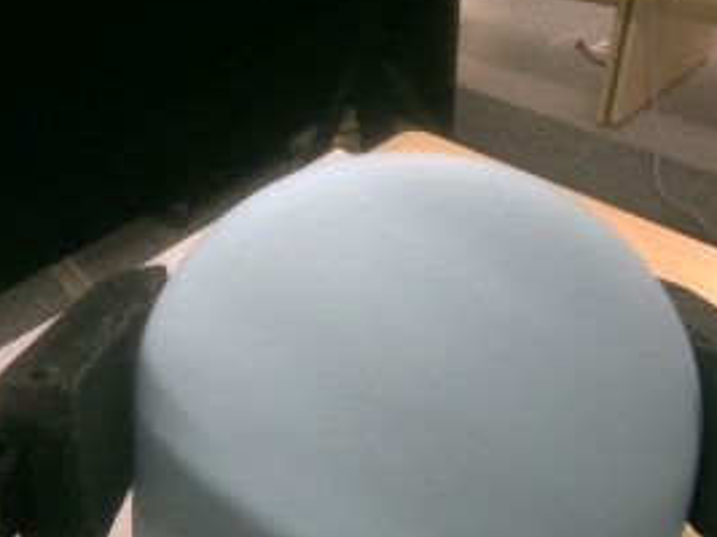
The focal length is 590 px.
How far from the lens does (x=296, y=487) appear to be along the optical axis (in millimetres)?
73

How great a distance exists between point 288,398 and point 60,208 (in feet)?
3.55

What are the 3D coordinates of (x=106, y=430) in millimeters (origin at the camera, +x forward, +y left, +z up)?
(79, 35, -23)

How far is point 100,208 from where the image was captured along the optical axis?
1.08 meters

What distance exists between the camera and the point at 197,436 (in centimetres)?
7.6

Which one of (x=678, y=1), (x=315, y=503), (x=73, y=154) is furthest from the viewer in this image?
(x=678, y=1)

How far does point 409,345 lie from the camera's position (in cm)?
7.6

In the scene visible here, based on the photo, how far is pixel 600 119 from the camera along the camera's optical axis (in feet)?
5.72

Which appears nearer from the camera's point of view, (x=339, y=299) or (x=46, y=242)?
(x=339, y=299)

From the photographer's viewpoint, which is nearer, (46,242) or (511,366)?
(511,366)

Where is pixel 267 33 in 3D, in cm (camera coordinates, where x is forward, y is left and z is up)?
(122.4, 19.5, 50.0)

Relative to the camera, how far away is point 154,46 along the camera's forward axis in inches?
40.84

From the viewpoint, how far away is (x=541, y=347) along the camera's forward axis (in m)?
0.08

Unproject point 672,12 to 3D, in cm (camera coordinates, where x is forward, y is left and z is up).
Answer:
(146.4, -77.2, 63.3)

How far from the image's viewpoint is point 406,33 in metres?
1.38

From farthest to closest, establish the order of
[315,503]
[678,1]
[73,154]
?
[678,1] > [73,154] > [315,503]

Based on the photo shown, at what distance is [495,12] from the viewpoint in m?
2.44

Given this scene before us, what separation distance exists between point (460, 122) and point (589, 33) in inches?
29.26

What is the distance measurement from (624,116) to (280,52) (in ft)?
3.48

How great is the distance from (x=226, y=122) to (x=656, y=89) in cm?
130.6

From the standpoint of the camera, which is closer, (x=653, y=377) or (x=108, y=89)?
(x=653, y=377)

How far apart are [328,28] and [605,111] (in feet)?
2.85

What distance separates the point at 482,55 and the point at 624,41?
0.66m
